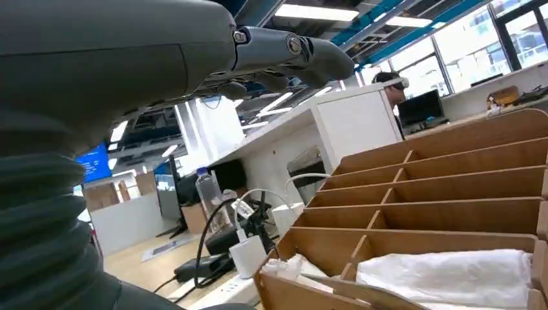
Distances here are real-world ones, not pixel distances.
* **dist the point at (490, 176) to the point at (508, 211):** 1 in.
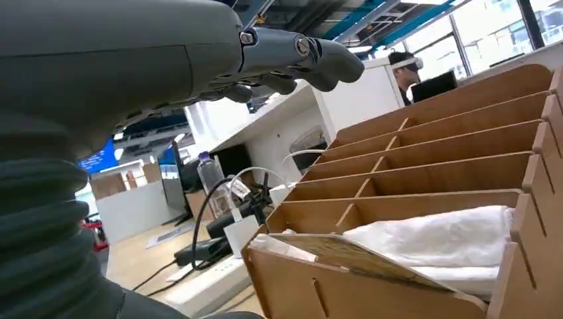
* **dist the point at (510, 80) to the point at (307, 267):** 7 in.
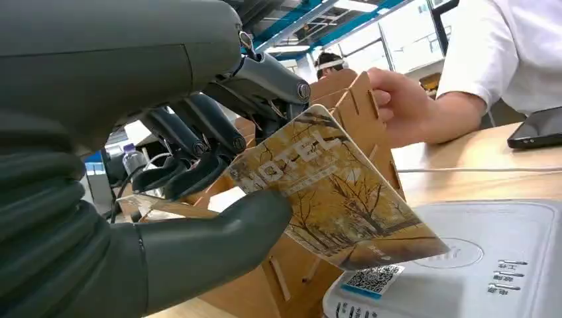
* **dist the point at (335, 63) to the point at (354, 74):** 75 in.
